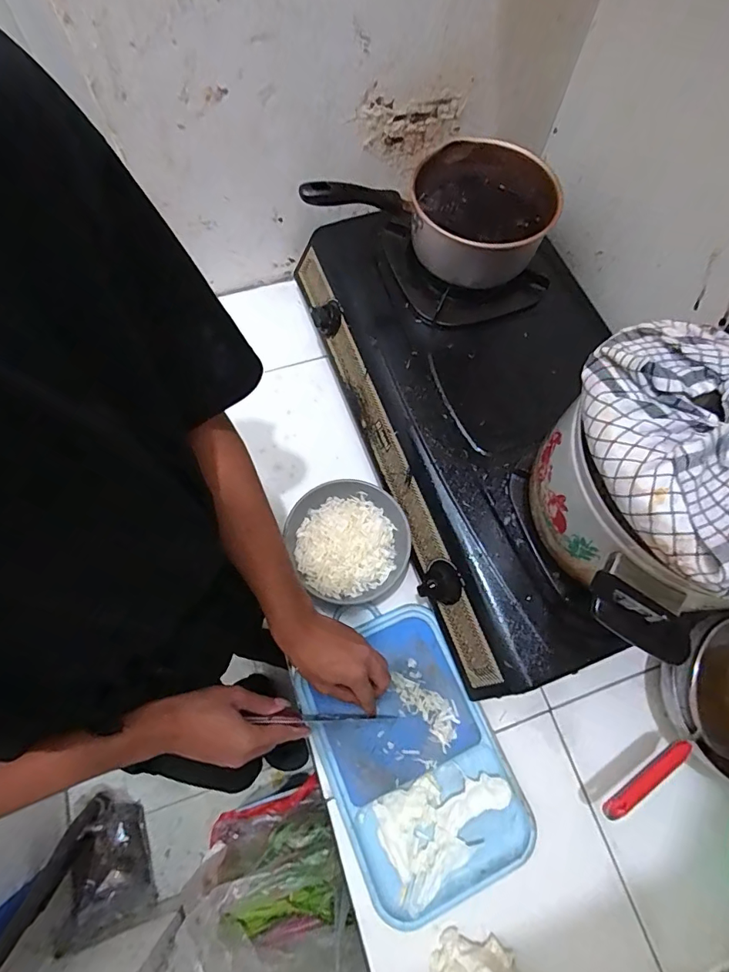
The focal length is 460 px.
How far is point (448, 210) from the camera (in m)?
0.540
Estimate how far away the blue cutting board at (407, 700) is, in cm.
55.6
